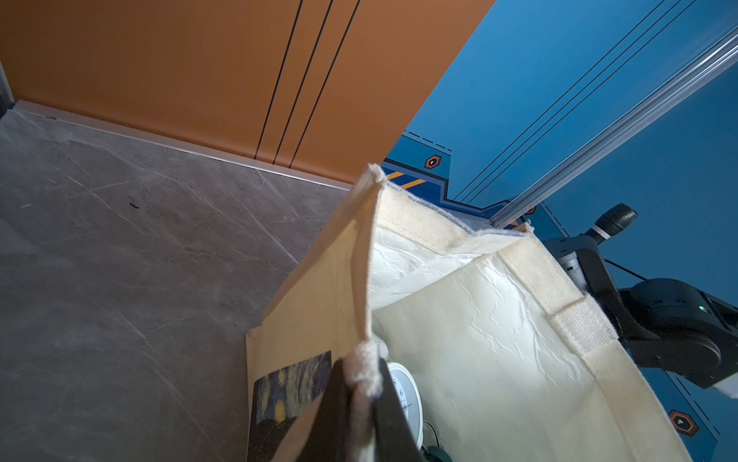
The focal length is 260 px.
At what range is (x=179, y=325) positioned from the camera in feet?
0.968

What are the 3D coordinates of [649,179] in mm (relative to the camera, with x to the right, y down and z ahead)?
(827, -128, 743)

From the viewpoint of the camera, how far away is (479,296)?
24.3cm

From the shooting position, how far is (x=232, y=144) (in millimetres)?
495

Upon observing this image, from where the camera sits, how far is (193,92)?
16.31 inches

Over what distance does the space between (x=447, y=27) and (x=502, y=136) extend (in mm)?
361

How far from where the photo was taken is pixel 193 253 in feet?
1.130

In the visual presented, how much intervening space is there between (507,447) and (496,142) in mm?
647

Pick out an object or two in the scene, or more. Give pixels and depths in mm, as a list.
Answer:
- bag [479, 339]: 258 mm

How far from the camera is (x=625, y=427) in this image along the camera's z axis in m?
0.193

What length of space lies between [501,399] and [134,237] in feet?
1.486

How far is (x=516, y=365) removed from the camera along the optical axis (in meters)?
0.241

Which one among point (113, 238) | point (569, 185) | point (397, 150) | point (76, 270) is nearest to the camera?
point (76, 270)

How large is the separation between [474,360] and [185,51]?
0.530m

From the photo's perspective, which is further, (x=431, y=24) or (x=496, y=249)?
(x=431, y=24)

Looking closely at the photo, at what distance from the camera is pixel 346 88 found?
458 mm

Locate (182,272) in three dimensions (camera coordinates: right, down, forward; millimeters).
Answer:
(-228, 53, 326)

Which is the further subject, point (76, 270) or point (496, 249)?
point (76, 270)
